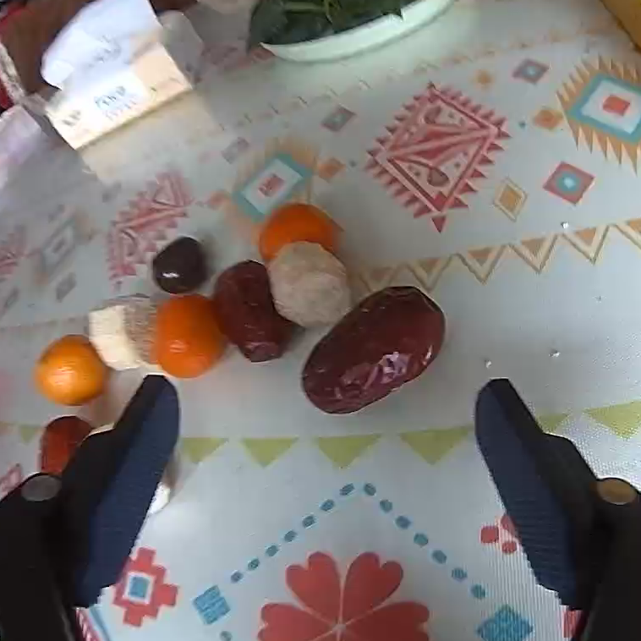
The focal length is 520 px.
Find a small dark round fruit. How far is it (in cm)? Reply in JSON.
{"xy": [178, 265], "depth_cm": 24.0}
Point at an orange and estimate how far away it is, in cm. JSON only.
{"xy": [187, 336], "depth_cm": 19.5}
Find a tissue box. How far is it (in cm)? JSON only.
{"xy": [109, 70], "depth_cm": 40.6}
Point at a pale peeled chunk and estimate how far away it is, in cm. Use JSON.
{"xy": [309, 283], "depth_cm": 19.0}
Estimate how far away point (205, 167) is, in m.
0.329
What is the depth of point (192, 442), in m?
0.195
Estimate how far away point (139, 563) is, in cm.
16.6
